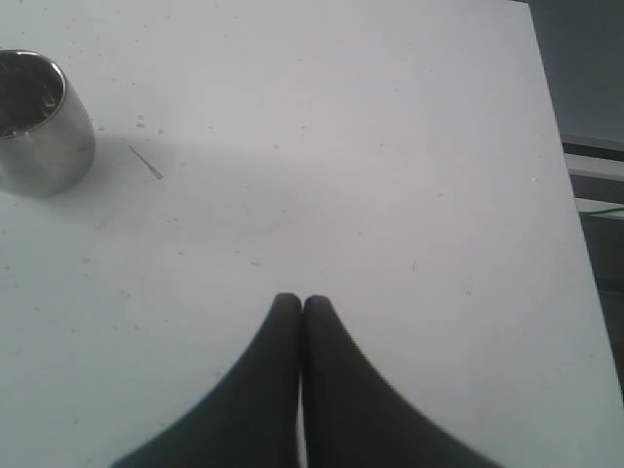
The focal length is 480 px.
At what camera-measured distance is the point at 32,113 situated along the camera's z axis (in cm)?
34.4

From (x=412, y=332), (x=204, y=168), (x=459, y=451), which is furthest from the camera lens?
(x=204, y=168)

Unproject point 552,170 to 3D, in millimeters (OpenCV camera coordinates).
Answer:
(210, -39, 423)

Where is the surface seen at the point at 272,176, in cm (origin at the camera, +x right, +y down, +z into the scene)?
(-3.1, -3.0, 38.3)

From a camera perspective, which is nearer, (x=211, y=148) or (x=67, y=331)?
(x=67, y=331)

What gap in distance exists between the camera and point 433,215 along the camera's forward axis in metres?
0.383

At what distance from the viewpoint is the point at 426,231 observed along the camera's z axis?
0.375 m

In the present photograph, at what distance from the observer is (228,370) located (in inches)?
11.91

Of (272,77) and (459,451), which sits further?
(272,77)

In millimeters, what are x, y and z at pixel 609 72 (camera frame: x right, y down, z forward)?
(532, -253, 864)

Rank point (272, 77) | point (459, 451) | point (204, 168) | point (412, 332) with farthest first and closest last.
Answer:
point (272, 77) → point (204, 168) → point (412, 332) → point (459, 451)

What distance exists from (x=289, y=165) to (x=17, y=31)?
27.3cm

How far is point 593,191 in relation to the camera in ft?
3.955

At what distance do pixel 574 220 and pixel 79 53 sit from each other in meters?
0.445

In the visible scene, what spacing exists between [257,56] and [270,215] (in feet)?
0.571

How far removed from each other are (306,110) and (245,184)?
0.316 ft

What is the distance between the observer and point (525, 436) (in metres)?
0.305

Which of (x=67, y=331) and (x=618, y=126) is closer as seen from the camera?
(x=67, y=331)

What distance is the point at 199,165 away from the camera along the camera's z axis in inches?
14.96

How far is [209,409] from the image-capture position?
70 millimetres

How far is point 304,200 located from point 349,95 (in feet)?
0.408

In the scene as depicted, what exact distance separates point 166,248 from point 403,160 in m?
0.205

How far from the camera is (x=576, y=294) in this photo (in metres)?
0.361
